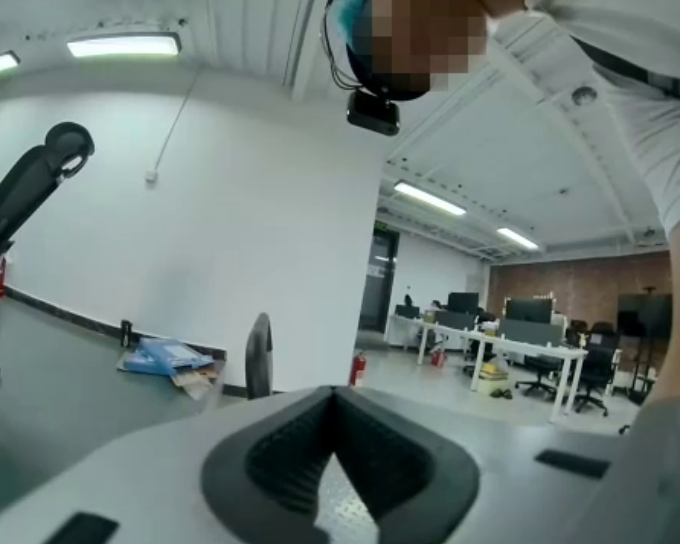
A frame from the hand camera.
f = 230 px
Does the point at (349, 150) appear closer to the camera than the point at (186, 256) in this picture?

Nope.

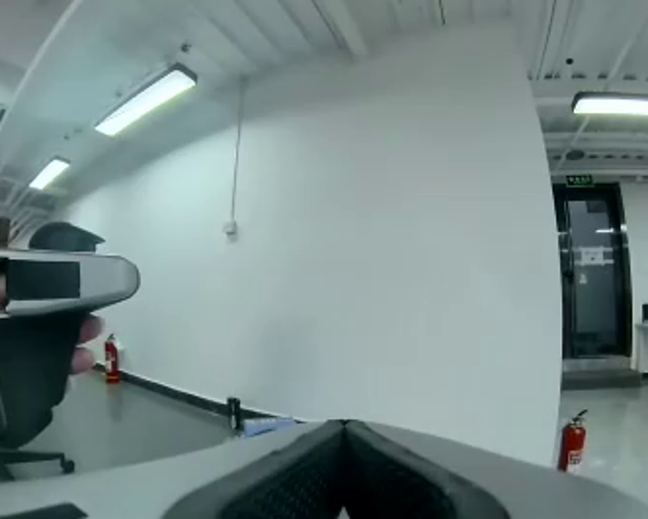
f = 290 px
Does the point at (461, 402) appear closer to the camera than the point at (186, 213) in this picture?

Yep.

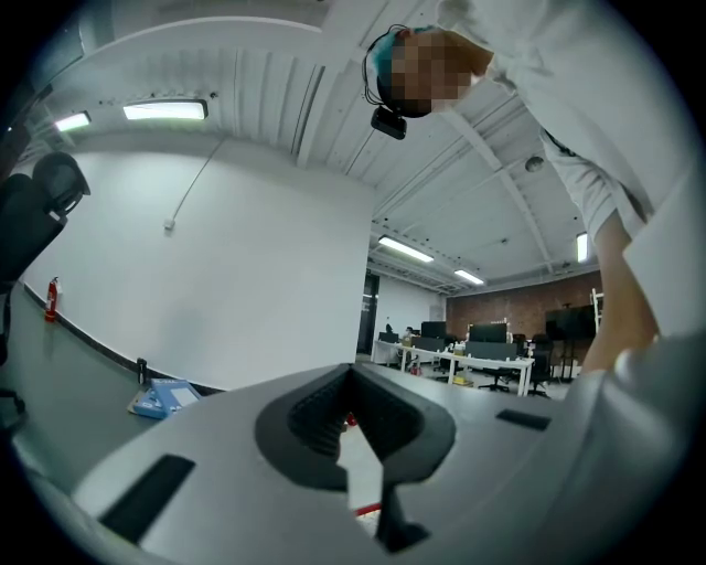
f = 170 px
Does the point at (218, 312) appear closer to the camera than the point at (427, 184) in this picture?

Yep.

